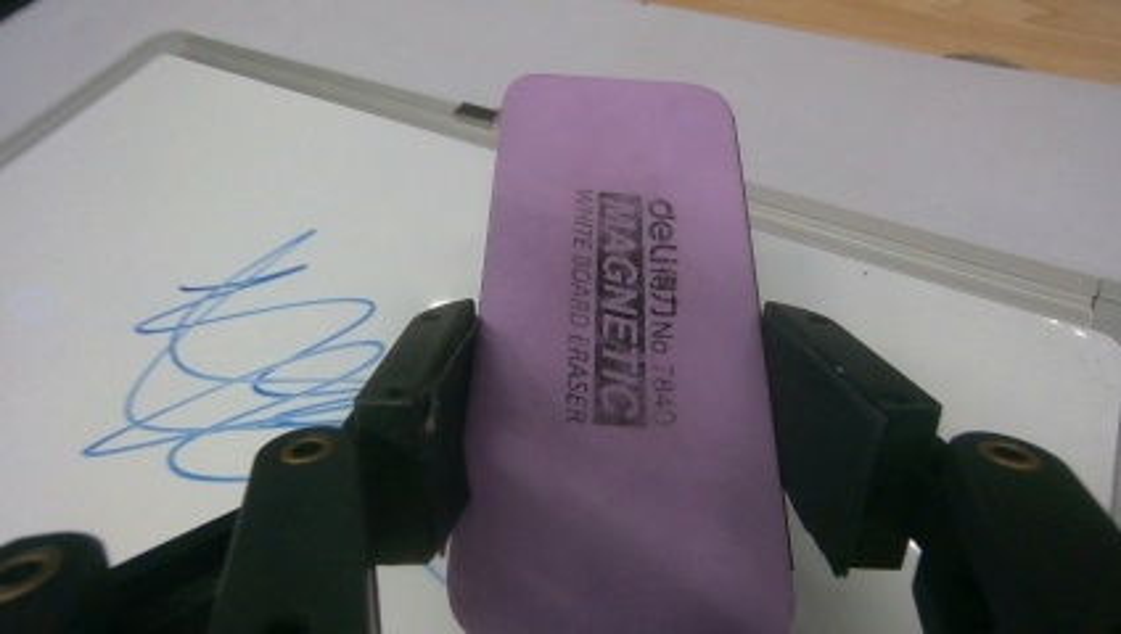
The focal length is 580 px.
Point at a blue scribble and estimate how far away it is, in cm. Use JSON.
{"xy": [273, 389], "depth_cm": 17.8}
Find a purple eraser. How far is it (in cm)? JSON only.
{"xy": [619, 534], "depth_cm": 7.6}
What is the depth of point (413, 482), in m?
0.07
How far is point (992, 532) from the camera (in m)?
0.05
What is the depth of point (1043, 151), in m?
0.20
